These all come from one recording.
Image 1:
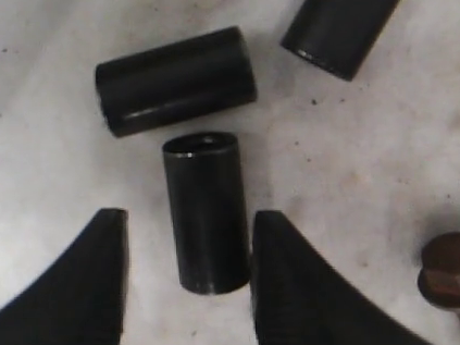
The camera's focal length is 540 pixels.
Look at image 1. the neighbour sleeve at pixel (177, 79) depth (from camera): 4.7in
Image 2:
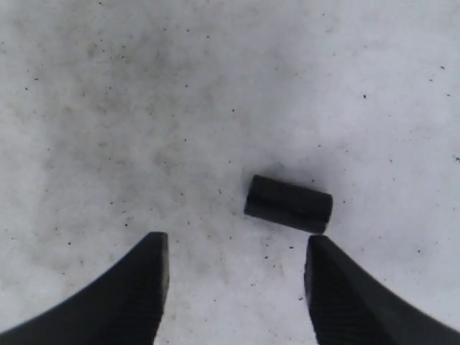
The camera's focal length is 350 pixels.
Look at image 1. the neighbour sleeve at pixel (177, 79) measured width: 0.7in
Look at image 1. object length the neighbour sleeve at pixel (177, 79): 1.4in
